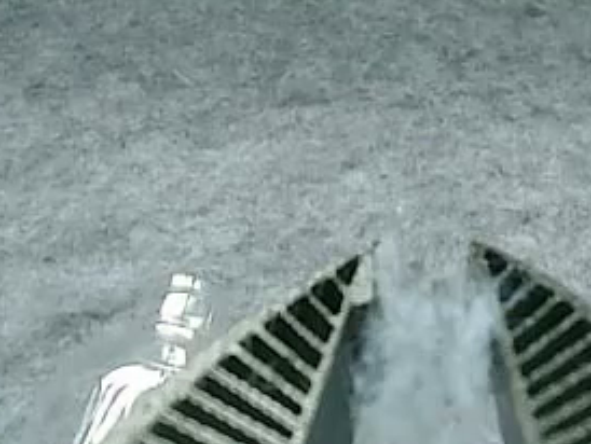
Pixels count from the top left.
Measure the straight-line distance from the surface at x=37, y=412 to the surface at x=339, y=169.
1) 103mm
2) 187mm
1) 103mm
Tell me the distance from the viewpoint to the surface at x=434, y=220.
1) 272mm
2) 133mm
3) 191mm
1) 272mm
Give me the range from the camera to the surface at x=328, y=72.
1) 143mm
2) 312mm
2) 312mm
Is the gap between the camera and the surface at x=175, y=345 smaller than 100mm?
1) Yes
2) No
2) No
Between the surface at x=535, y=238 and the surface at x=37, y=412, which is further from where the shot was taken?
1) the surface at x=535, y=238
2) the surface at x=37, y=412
1) the surface at x=535, y=238
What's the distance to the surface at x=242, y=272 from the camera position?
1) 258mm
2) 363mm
1) 258mm
